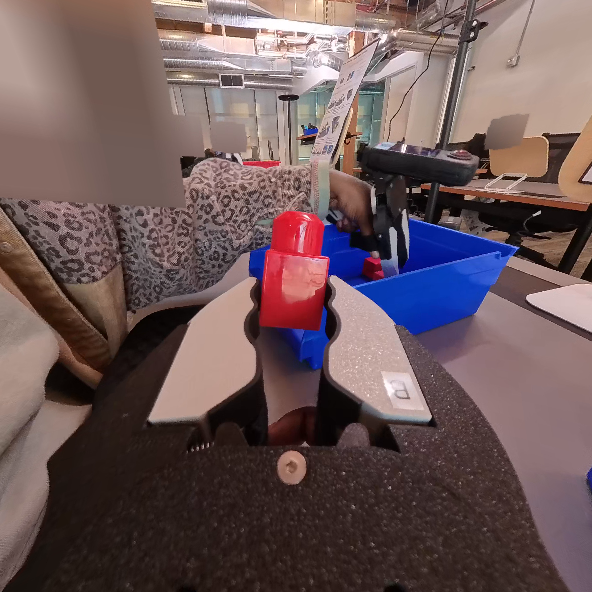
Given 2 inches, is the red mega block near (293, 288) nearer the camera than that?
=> No.
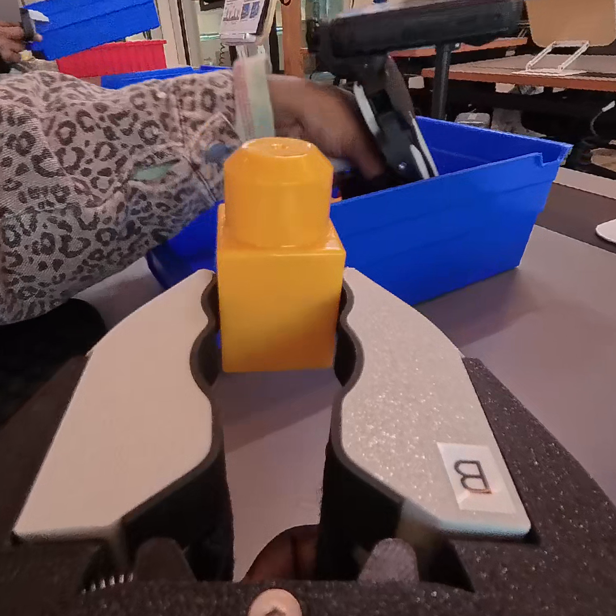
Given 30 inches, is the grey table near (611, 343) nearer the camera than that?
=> Yes.
